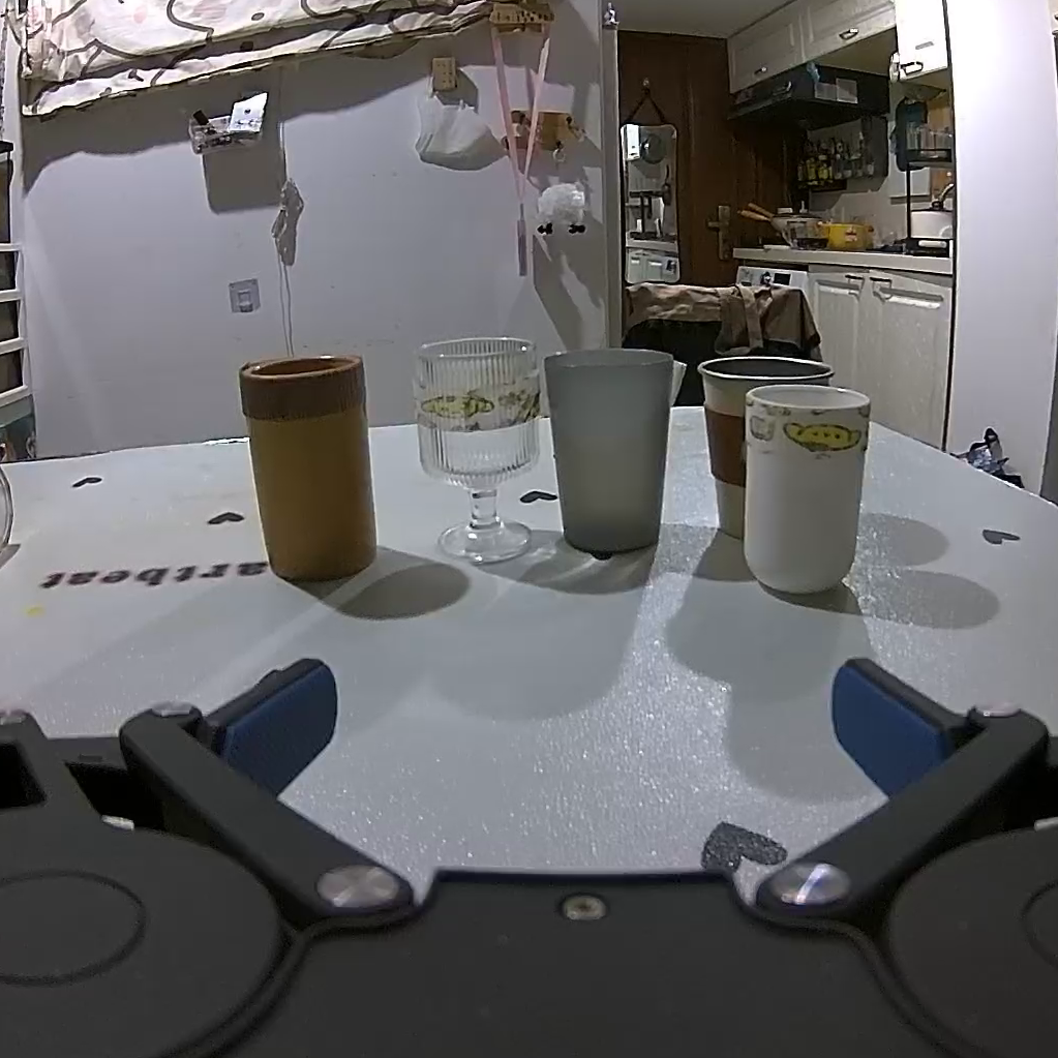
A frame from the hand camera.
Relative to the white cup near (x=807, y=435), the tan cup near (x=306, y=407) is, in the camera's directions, 25 centimetres left, 2 centimetres up and 3 centimetres forward.
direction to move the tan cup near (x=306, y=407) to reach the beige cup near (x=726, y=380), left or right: right
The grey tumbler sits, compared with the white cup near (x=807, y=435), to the left in the photo.
